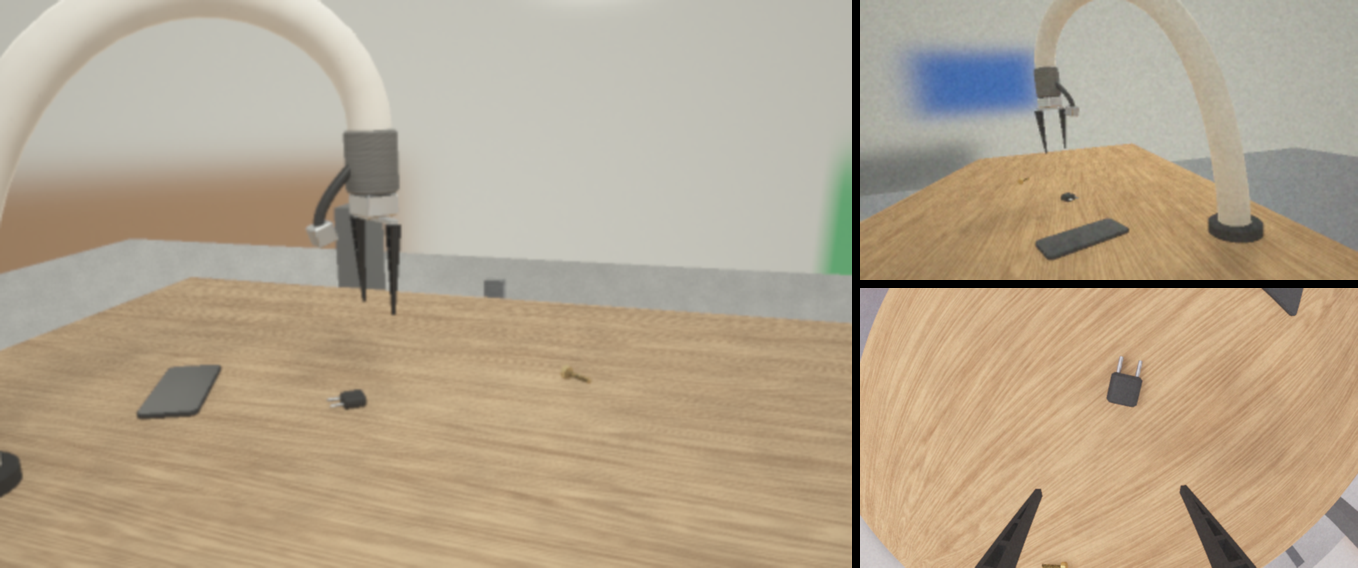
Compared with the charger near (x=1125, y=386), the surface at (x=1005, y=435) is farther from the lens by 3.7 cm.
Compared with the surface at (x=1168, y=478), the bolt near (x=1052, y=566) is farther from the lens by 4.7 cm.
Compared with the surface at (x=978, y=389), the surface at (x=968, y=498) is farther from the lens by 5.2 cm.
